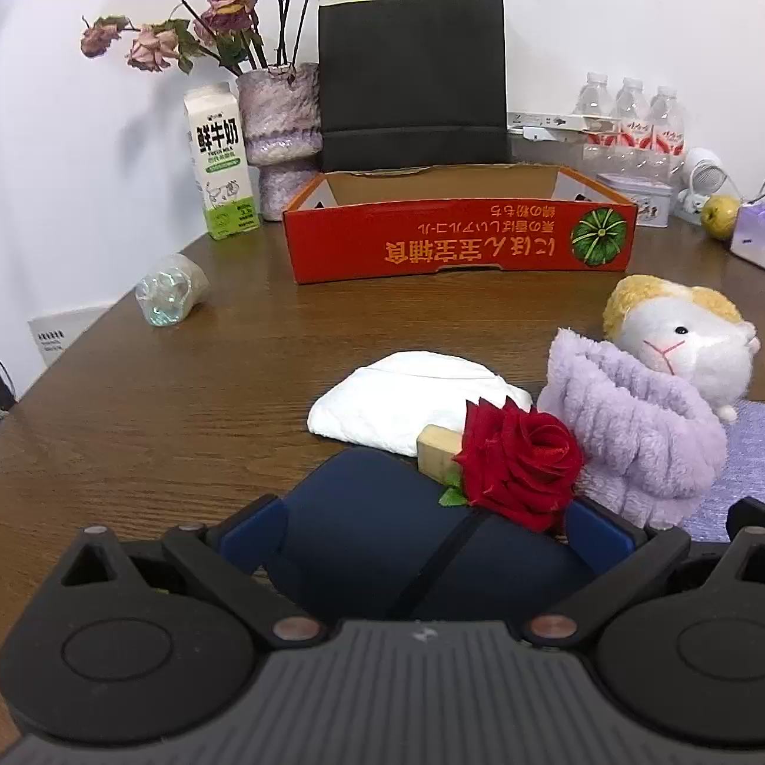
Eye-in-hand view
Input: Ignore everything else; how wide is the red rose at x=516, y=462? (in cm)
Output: Looks like 4.7 cm.
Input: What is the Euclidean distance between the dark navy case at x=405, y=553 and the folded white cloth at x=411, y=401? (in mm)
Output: About 102 mm.
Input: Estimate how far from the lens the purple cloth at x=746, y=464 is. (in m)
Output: Roughly 0.185 m from the viewpoint.
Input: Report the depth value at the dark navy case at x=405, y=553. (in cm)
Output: 13.4 cm.
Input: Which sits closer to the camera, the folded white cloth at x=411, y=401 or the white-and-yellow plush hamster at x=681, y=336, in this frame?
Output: The white-and-yellow plush hamster is nearer.
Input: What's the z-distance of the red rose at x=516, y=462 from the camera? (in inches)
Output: That's 6.1 in.
